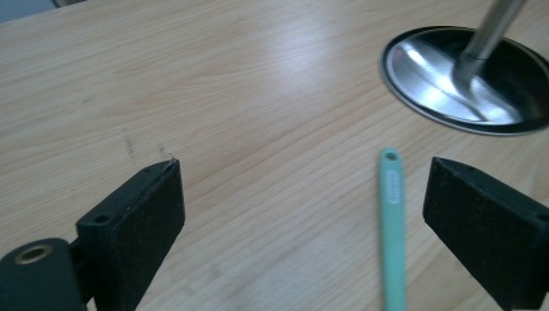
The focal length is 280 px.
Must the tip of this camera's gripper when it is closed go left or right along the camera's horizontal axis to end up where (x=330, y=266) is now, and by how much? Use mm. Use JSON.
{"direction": "right", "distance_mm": 21}

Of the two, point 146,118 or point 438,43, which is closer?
point 146,118

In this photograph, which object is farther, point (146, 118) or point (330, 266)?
point (146, 118)

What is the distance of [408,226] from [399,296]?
41 millimetres

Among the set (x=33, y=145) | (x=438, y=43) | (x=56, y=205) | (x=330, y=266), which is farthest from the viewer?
(x=438, y=43)

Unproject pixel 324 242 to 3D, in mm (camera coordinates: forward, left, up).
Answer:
(161, -28, -50)

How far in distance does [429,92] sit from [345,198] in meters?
0.121

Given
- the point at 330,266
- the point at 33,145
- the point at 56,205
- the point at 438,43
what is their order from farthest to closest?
1. the point at 438,43
2. the point at 33,145
3. the point at 56,205
4. the point at 330,266

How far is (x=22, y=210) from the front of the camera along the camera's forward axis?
0.599 ft

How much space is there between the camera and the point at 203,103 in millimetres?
235

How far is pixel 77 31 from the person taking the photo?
0.310 m

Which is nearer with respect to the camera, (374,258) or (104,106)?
(374,258)

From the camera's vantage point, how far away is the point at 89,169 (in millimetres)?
200

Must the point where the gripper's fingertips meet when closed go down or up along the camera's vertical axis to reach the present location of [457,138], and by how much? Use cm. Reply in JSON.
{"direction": "up", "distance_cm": 2.0}

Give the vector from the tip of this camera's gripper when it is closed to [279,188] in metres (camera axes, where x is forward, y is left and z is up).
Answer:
(0.070, 0.007, -0.014)

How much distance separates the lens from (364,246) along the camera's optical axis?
159 millimetres

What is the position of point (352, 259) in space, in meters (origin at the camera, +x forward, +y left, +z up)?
(0.155, -0.043, -0.058)

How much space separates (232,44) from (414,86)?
176 millimetres

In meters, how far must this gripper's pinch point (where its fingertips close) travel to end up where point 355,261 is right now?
0.074

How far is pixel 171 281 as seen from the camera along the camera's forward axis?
153 millimetres

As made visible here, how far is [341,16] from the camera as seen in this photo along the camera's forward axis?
30.9 cm

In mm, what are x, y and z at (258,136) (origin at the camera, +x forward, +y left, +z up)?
(211, 12, 14)

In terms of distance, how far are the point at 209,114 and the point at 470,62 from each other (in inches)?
8.62

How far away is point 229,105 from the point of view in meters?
0.232

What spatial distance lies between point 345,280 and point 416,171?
3.46 inches

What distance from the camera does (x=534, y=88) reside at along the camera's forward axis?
0.222m

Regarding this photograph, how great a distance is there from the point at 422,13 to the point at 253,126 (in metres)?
0.240
